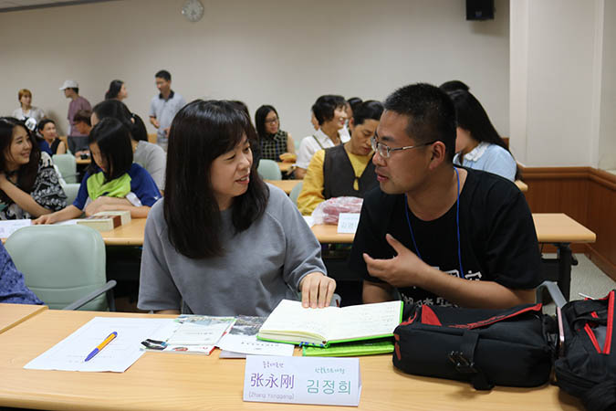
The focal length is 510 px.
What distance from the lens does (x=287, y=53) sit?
7.89 metres

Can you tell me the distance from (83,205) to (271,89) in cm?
522

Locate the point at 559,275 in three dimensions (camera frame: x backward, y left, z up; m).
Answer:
(-2.63, -1.29, -0.36)

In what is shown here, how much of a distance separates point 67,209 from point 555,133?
144 inches

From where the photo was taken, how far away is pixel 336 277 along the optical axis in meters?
2.93

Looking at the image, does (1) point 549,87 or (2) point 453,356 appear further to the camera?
(1) point 549,87

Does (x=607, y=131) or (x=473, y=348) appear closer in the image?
(x=473, y=348)

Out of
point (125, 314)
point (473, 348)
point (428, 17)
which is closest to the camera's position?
point (473, 348)

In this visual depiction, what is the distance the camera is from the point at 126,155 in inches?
122

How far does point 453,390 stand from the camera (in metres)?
1.12

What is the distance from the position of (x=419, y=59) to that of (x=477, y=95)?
38.4 inches

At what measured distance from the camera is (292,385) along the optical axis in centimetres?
111

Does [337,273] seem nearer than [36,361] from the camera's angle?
No

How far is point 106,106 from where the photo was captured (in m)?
3.77

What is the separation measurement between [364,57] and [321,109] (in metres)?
3.67

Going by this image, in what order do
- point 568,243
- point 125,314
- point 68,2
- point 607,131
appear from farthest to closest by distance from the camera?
point 68,2 > point 607,131 > point 568,243 > point 125,314

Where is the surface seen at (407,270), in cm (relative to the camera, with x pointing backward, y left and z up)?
(-156, -30, -20)

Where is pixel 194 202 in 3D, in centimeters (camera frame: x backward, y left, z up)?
(-165, 36, 1)

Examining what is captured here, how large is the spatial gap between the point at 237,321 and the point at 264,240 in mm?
330

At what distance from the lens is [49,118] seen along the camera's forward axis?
9.20 m

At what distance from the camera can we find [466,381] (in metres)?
1.14

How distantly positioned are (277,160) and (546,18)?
3044mm

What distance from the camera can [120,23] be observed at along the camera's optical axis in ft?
27.9
